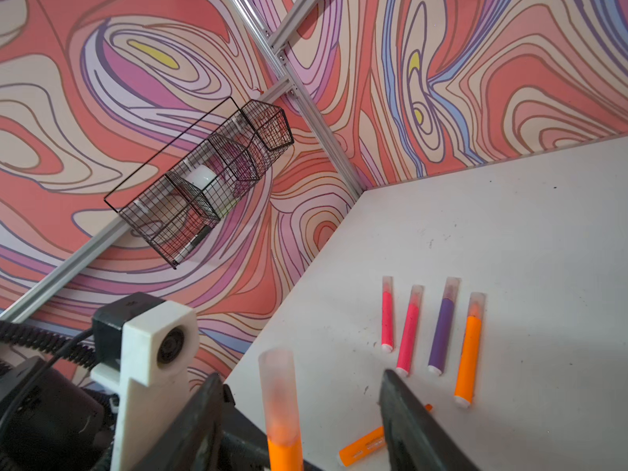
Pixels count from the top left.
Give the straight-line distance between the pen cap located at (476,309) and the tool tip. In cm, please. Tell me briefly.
Approximately 32.9 cm.

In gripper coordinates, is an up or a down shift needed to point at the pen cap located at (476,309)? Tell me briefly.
Go down.

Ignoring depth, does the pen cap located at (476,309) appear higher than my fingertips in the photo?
Yes.

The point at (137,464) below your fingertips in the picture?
Yes.

